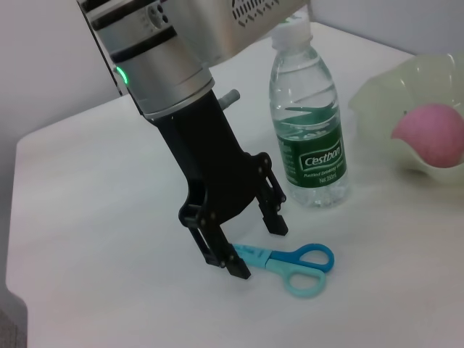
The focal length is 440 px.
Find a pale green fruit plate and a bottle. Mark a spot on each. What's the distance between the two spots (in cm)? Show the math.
Pale green fruit plate: pixel (377, 101), depth ≈ 47.7 cm
Bottle: pixel (308, 138), depth ≈ 37.8 cm
Difference across the image ≈ 10.2 cm
Depth difference = 47.7 - 37.8 = 9.9 cm
Distance = √(difference across the image² + depth difference²) = √(10.2² + 9.9²) = 14.2 cm
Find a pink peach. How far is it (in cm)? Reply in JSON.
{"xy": [433, 133], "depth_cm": 39.3}
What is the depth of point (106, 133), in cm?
69.3
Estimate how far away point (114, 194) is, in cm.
54.2
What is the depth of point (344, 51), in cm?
72.2
